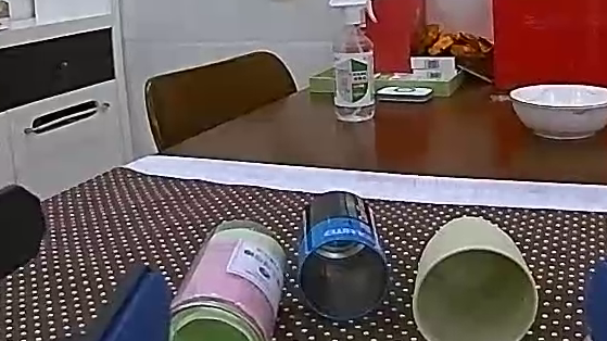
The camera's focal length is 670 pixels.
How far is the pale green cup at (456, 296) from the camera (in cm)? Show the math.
True size ≈ 7.9 cm
Edges: (415, 319), (523, 261)
Size in pixels = sqrt((523 - 415)^2 + (319 - 261)^2) = 123 px
Depth = focal length * true size / size in pixels = 670 * 7.9 / 123 = 43.0 cm
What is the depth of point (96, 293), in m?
0.496
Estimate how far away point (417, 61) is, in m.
1.429
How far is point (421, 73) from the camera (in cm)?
138.2
